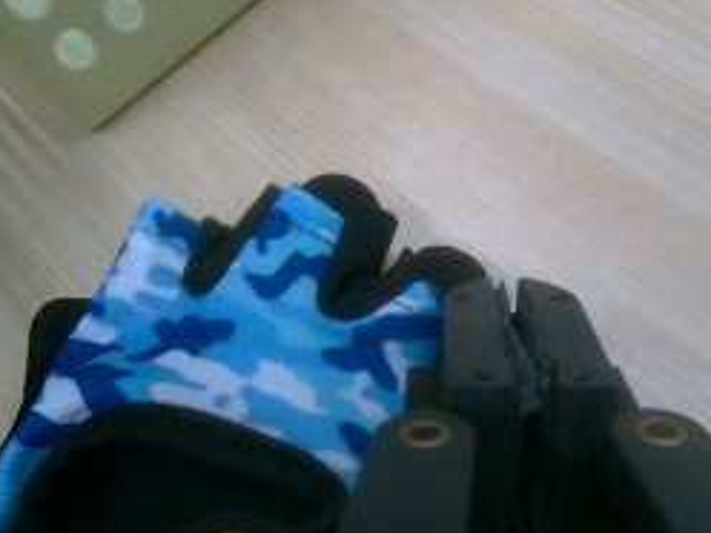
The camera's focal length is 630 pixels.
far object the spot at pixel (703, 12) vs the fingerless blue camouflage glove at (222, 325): The spot at pixel (703, 12).
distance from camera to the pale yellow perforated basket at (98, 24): 16.3 centimetres.
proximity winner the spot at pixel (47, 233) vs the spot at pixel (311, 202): The spot at pixel (311, 202).
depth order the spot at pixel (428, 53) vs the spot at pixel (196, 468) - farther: The spot at pixel (428, 53).
